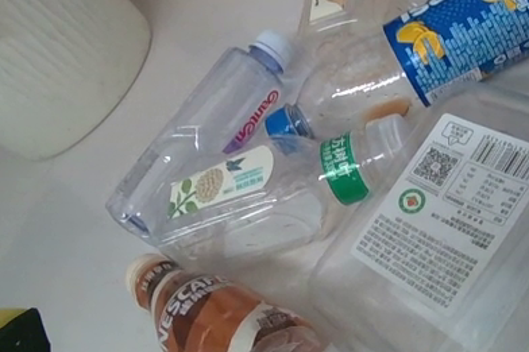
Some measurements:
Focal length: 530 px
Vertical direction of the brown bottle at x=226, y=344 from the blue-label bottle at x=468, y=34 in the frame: down
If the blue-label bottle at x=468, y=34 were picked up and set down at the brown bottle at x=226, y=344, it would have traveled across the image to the left.
